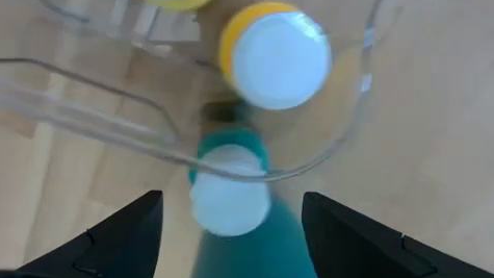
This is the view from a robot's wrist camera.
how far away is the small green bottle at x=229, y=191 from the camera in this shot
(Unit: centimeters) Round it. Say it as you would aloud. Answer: eleven centimetres
